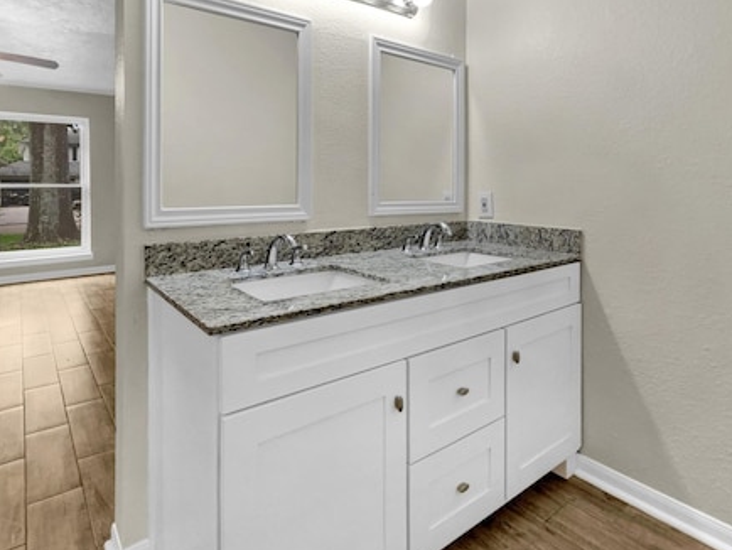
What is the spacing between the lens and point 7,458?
6.35 feet

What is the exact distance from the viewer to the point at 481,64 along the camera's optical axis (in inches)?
90.7

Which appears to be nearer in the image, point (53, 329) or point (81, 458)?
point (81, 458)

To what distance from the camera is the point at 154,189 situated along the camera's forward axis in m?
1.39

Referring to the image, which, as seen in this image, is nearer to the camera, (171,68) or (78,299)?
(171,68)

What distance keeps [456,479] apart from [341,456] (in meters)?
0.50

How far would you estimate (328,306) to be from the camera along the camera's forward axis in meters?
1.11

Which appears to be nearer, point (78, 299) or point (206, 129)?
point (206, 129)

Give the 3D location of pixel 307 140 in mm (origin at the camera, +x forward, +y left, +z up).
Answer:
(1749, 219, 484)

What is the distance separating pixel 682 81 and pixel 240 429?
5.76 ft

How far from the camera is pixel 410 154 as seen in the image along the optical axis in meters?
2.15

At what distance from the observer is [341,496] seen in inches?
45.9

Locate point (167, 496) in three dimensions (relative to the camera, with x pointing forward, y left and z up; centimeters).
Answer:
(133, 58, -65)

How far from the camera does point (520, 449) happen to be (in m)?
1.73

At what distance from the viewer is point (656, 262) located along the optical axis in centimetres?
179

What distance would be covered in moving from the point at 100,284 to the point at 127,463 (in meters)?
4.77

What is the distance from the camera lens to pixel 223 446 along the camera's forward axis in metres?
0.96

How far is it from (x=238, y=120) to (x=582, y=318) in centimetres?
152

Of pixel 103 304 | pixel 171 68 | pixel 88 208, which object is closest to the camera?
pixel 171 68

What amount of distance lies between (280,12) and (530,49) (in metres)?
1.07

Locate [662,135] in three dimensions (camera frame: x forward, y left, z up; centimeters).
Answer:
(175, -99, 47)

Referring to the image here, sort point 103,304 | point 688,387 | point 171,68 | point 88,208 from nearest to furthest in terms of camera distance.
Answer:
point 171,68, point 688,387, point 103,304, point 88,208

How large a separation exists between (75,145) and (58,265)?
1498 millimetres
